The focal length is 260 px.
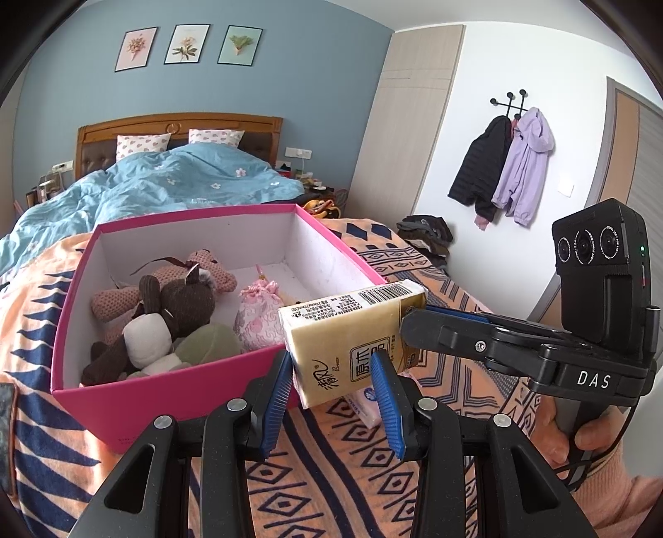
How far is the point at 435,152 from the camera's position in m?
1.57

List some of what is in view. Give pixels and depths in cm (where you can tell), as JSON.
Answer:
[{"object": "pink box", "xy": [165, 392], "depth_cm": 11.9}, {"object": "bed", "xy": [414, 475]}]

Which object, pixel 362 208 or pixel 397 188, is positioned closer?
pixel 397 188

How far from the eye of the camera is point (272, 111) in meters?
1.69

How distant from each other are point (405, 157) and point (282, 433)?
211.8cm

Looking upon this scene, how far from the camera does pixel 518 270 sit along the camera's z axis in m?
1.21

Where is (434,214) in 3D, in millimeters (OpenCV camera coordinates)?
(742, -569, 1715)

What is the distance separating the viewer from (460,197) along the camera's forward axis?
1.44 meters

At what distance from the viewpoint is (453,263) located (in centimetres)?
163.3

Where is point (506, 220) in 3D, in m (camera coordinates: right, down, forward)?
(1.037, -0.429, 1.229)

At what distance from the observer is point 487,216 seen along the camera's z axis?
1.28 metres

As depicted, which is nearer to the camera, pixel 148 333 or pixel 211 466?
pixel 211 466

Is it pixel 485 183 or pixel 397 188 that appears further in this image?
pixel 397 188

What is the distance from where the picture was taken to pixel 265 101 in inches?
63.42

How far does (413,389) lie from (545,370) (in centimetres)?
5.5

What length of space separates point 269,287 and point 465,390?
284 mm

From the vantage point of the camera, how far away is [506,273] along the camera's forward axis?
1.28 metres

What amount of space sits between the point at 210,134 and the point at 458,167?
176.3cm
